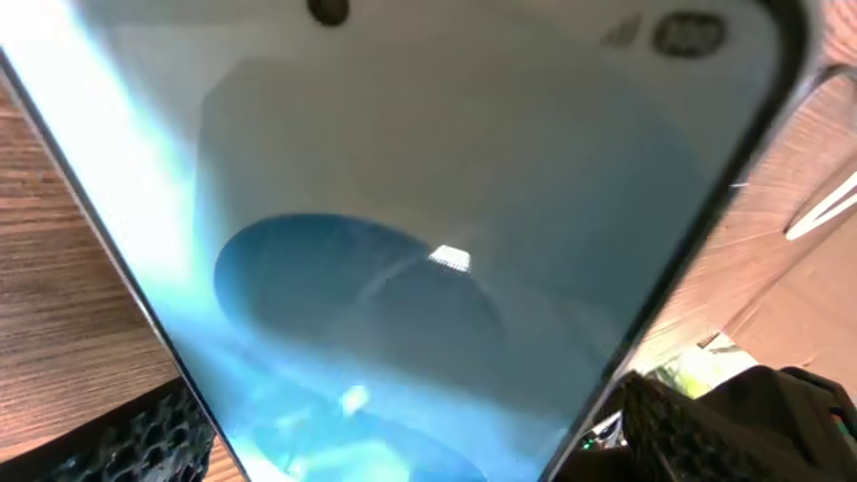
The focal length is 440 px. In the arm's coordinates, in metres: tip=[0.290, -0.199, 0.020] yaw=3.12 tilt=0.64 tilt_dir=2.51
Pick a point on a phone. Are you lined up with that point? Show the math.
Phone: at (403, 188)
Where the gripper would land, going straight down: (424, 396)
Error right in the picture ≈ 0.001 m
Error up in the picture ≈ 0.053 m
Picture right, in the arm's axes = (cos(yaw), sin(yaw)) = (cos(3.12), sin(3.12)) = (-1.000, 0.022)
Picture up, in the arm's axes = (-sin(yaw), cos(yaw)) = (-0.022, -1.000)
Move = error right × picture right + error up × picture up = 0.001 × (-1.000, 0.022) + 0.053 × (-0.022, -1.000) = (-0.002, -0.053) m
Goal = tip + move = (0.290, -0.199) + (-0.002, -0.053) = (0.288, -0.252) m
Length of the move = √((-0.002)² + (-0.053)²) = 0.053 m
Lined up (within 0.02 m)? 0.053 ≥ 0.02, so no
